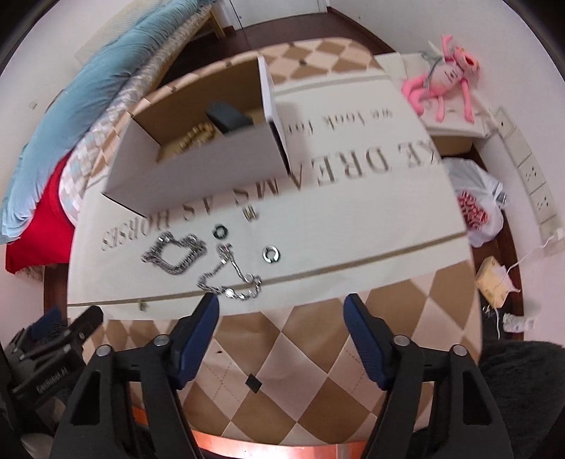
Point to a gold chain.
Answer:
(198, 136)

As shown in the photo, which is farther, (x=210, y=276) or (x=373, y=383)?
(x=210, y=276)

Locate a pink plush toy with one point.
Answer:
[445, 81]

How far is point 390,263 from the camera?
0.155 metres

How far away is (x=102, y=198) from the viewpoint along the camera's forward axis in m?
0.270

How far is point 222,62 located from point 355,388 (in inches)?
20.41

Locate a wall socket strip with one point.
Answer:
(530, 170)

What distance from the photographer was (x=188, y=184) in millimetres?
182

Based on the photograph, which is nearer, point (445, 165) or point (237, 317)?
point (237, 317)

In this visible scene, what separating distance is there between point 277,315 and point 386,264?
0.095 meters

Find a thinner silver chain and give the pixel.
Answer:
(231, 279)

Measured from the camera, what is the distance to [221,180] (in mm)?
186

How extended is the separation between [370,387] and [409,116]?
27.3 cm

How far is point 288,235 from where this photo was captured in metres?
0.180

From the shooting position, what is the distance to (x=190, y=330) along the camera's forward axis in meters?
0.080

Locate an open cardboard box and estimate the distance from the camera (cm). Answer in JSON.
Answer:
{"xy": [198, 170], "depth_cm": 16.6}

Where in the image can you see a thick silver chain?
(176, 253)

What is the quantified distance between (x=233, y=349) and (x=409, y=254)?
0.538ft

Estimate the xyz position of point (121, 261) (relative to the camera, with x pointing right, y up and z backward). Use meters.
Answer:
(-0.200, -0.026, -0.220)

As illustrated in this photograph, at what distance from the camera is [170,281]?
0.636 ft

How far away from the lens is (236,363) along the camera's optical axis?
0.522 feet

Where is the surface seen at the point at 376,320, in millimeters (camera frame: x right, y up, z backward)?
(42, -35, -84)
